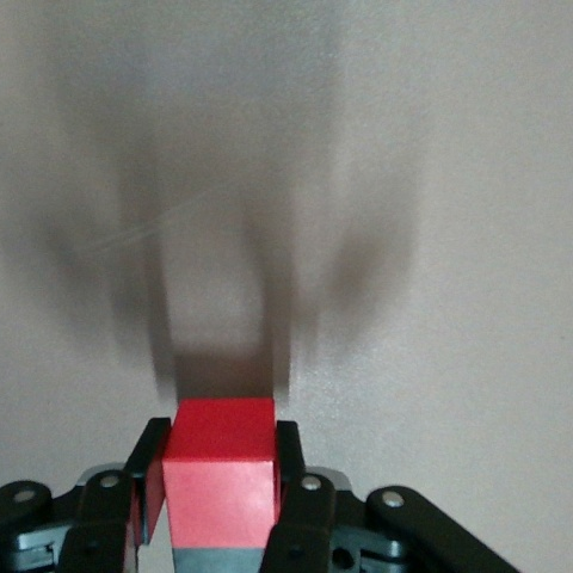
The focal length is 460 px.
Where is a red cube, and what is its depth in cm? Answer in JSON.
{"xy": [221, 503], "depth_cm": 13.4}
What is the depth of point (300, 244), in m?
0.156
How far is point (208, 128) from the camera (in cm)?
14.5
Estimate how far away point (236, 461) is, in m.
0.130
